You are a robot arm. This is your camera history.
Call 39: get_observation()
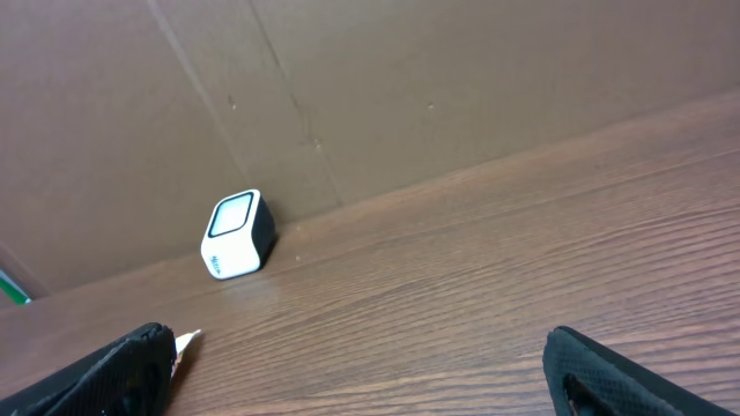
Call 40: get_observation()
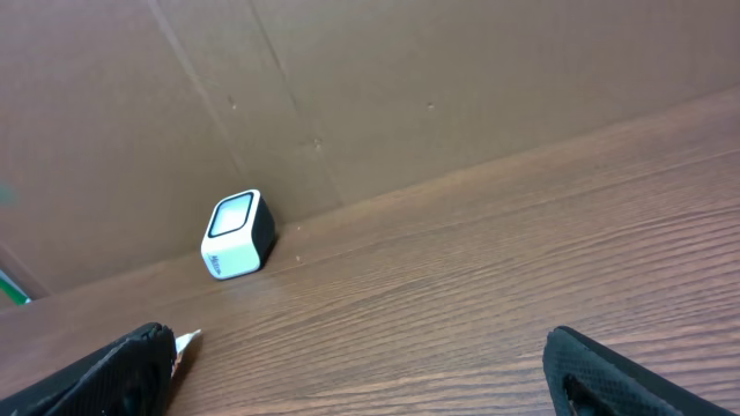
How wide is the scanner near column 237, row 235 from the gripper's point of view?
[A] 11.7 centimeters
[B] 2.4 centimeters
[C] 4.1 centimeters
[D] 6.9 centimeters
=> A
